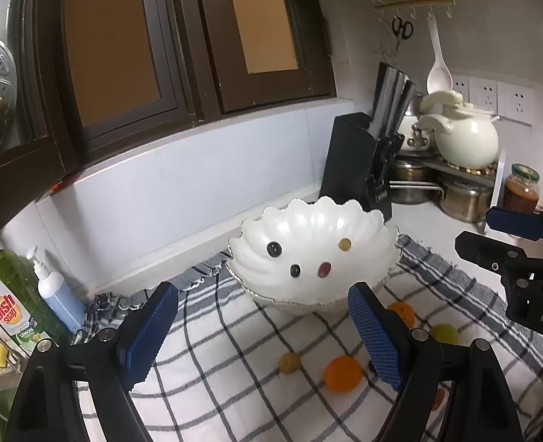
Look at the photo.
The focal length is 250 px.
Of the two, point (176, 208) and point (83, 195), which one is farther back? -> point (176, 208)
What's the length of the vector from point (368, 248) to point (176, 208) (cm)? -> 36.4
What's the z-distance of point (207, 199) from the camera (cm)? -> 47.5
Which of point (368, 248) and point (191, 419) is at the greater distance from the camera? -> point (368, 248)
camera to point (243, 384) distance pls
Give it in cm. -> 26.0
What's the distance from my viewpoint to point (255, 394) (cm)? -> 24.5
